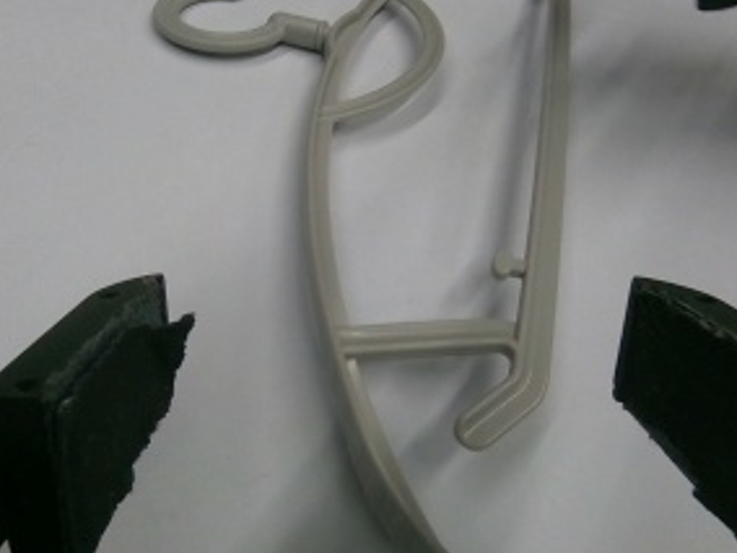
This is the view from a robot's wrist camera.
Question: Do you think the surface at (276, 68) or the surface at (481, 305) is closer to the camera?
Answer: The surface at (481, 305) is nearer the lens.

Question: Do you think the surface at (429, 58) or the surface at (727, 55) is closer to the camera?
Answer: The surface at (429, 58) is nearer the lens.

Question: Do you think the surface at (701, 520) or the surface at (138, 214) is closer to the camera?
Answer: The surface at (701, 520) is nearer the lens.

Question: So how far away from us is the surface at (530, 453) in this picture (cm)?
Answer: Approximately 16.6 cm.

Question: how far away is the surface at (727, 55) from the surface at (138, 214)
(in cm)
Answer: It's about 32.8 cm.

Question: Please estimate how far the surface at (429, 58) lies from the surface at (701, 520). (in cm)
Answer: Close to 21.9 cm.

